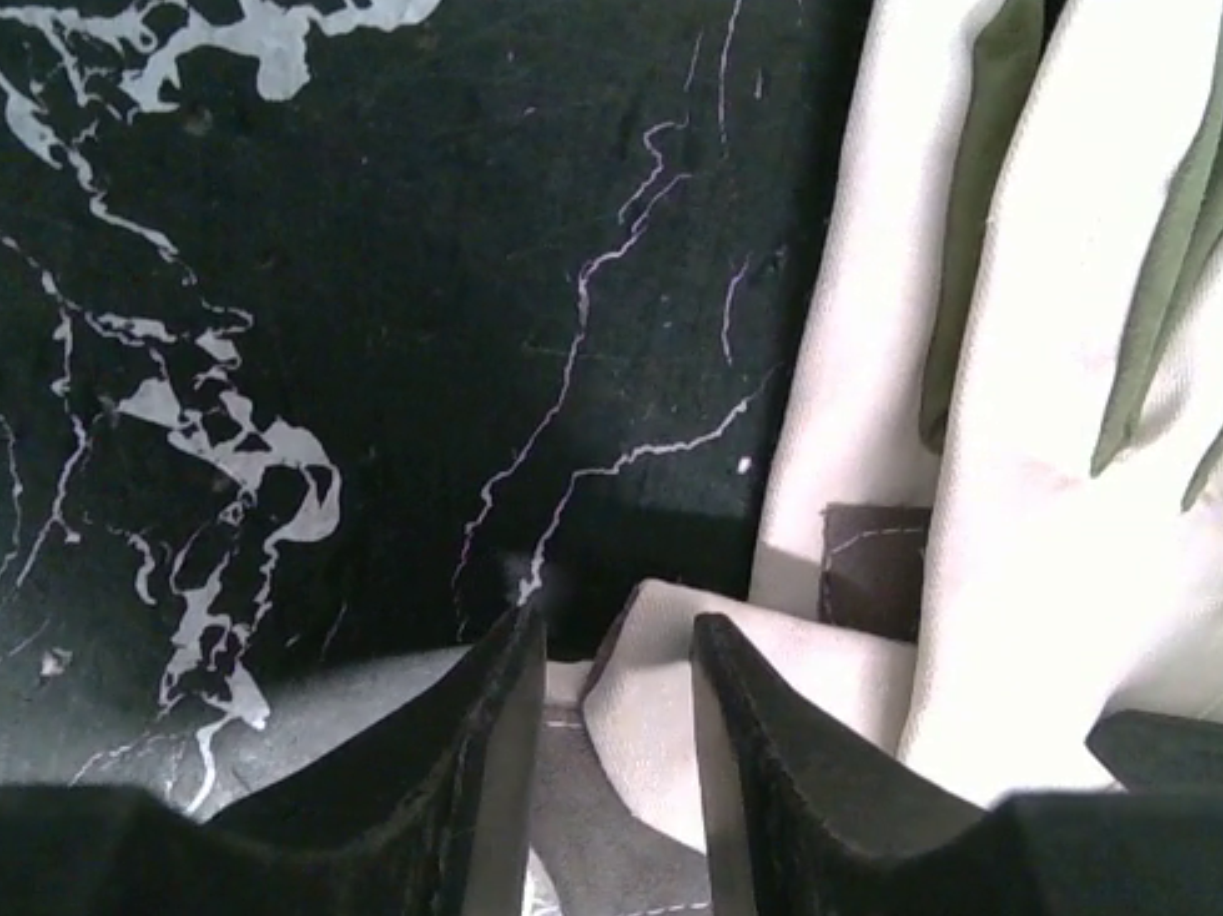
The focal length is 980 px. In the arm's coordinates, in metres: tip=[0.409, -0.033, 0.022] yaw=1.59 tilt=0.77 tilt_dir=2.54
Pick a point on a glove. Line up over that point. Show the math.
Glove: pixel (1186, 500)
Going straight down, the gripper lands at: (594, 617)
Gap right in the image ≈ 0.114 m
Gap up in the image ≈ 0.010 m
Image right, in the arm's axes = (cos(yaw), sin(yaw)) = (cos(1.59), sin(1.59)) = (-0.019, 1.000)
Image up, in the arm's axes = (-sin(yaw), cos(yaw)) = (-1.000, -0.019)
Move = gap right · image right + gap up · image up = 0.114 · (-0.019, 1.000) + 0.010 · (-1.000, -0.019) = (-0.012, 0.114) m
New position = tip + move = (0.409, -0.033) + (-0.012, 0.114) = (0.397, 0.081) m
Length of the move = √((-0.012)² + 0.114²) = 0.115 m
Lined up already (within 0.02 m)? 0.115 ≥ 0.02, so no
